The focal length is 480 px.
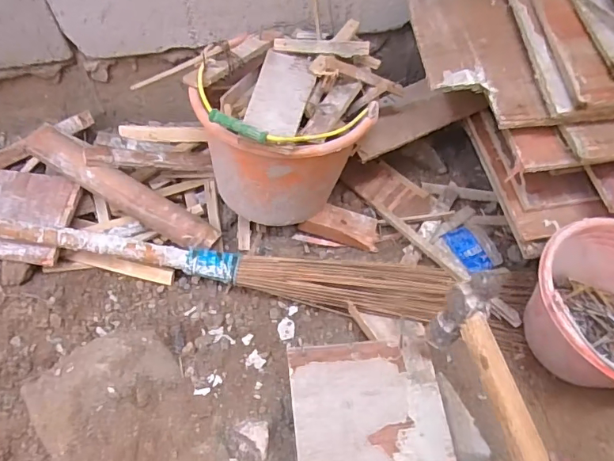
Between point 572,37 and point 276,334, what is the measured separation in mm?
633

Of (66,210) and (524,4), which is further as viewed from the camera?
(66,210)

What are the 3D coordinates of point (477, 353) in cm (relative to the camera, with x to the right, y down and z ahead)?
(16.9, 12.2, 47.8)

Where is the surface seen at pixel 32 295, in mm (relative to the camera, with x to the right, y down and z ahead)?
(-475, 112, 835)

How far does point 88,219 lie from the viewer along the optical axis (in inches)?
35.36

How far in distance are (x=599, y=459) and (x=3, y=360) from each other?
925 millimetres

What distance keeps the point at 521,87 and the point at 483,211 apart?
0.987 feet

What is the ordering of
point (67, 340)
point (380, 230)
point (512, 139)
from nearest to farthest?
point (512, 139)
point (67, 340)
point (380, 230)

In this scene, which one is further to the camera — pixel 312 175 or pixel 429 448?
pixel 312 175

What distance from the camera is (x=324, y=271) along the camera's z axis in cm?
79.4

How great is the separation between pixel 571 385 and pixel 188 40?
87.6 centimetres

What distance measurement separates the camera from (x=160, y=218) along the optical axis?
82.6 cm

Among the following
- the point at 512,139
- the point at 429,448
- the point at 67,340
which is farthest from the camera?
the point at 67,340

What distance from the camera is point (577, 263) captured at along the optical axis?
2.609 ft

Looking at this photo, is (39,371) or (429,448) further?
(39,371)

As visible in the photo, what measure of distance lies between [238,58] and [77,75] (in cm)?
36.2

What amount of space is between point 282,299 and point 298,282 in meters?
0.06

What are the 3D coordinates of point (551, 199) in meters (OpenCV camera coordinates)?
(0.393, -0.050, 0.773)

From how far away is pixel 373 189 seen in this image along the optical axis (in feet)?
3.19

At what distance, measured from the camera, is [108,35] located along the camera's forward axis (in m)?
0.85

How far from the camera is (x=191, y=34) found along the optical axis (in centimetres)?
86.9

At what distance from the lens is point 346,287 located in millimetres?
794

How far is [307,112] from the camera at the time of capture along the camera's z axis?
2.395ft
